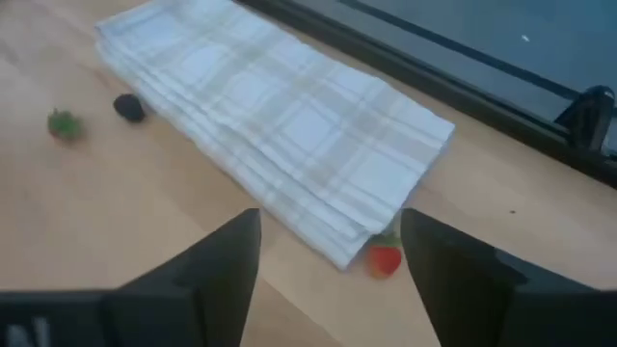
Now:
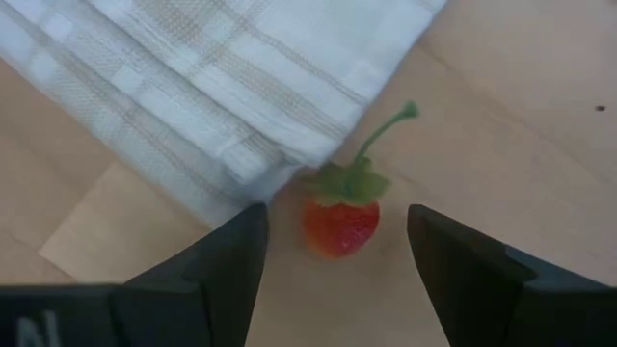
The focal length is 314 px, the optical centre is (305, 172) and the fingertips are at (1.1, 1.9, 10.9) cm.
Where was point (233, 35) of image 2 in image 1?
[341, 185]
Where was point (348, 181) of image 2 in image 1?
[388, 239]
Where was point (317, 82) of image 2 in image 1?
[376, 201]
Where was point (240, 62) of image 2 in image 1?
[345, 195]
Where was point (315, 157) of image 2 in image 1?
[377, 230]
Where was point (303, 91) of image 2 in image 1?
[371, 205]
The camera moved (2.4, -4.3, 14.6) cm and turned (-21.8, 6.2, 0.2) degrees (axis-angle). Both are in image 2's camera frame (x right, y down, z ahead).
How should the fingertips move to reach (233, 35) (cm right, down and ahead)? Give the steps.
Same point in image 1: (341, 185)
Lens distortion: small
Without the rotation = (341, 185) rotated by (21.8, -6.2, -0.2) degrees = (307, 61)
Disparity in x = 307 − 233 = 74 px
Pixels from centre = 307 − 305 = 2 px
Depth = (focal length × move right − pixels from centre × move ahead) / disparity = (314 × 2.4 − 2 × 14.6) / 74 = (753.6 − 29.2) / 74 = 724.4 / 74 = 9.8 cm
Right of the camera = (x − centre x) × depth / focal length = (233 − 305) × 9.8 / 314 = -2.2 cm
Down from the camera = (y − centre y) × depth / focal length = (35 − 172) × 9.8 / 314 = -4.3 cm
Offset = (right, down, depth) − fingertips = (-2.2, -4.3, 9.8) − (1.1, 1.9, 10.9) = (-3.3, -6.2, -1.1) cm
Between the fingers? no
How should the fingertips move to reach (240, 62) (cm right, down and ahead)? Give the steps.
Same point in image 1: (345, 195)
Lens distortion: small
Without the rotation = (345, 195) rotated by (21.8, -6.2, -0.2) degrees = (311, 72)
Disparity in x = 311 − 240 = 71 px
Pixels from centre = 311 − 305 = 6 px
Depth = (focal length × move right − pixels from centre × move ahead) / disparity = (314 × 2.4 − 6 × 14.6) / 71 = (753.6 − 87.6) / 71 = 666 / 71 = 9.4 cm
Right of the camera = (x − centre x) × depth / focal length = (240 − 305) × 9.4 / 314 = -1.9 cm
Down from the camera = (y − centre y) × depth / focal length = (62 − 172) × 9.4 / 314 = -3.3 cm
Offset = (right, down, depth) − fingertips = (-1.9, -3.3, 9.4) − (1.1, 1.9, 10.9) = (-3.0, -5.2, -1.5) cm
Between the fingers? no
